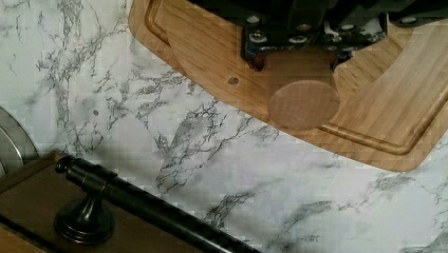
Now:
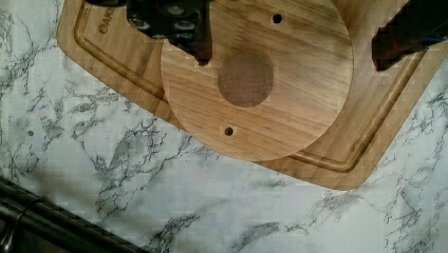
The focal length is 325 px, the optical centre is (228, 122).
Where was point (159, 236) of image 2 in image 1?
[214, 211]
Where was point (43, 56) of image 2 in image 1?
[111, 39]
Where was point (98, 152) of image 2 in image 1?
[161, 131]
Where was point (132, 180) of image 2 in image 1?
[192, 158]
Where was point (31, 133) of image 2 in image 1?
[96, 113]
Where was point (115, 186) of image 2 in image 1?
[176, 163]
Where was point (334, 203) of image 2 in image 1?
[386, 185]
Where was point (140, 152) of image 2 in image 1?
[200, 132]
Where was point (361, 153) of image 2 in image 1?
[419, 136]
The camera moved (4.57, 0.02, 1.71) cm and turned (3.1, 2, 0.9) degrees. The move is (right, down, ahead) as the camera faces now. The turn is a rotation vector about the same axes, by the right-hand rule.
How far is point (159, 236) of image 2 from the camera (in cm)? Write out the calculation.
In image 1: (214, 211)
Lens distortion: small
With the camera's turn undone = (214, 211) rotated by (-3.1, -2, -0.9) degrees = (204, 231)
Shift in x = 204 − 159 = 45 px
Pixels from centre = 204 − 228 = -24 px
Depth = (focal length × move right − pixels from centre × move ahead) / shift = (325 × 4.57 − (-24) × 1.71) / 45 = (1485.25 − (-41.04)) / 45 = 1526.29 / 45 = 33.9 cm
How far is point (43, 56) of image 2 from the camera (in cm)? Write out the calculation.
In image 1: (111, 39)
Lens distortion: small
With the camera's turn undone = (111, 39) rotated by (-3.1, -2, -0.9) degrees = (98, 58)
Shift in x = 98 − 43 = 55 px
Pixels from centre = 98 − 228 = -130 px
Depth = (focal length × move right − pixels from centre × move ahead) / shift = (325 × 4.57 − (-130) × 1.71) / 55 = (1485.25 − (-222.3)) / 55 = 1707.55 / 55 = 31.0 cm
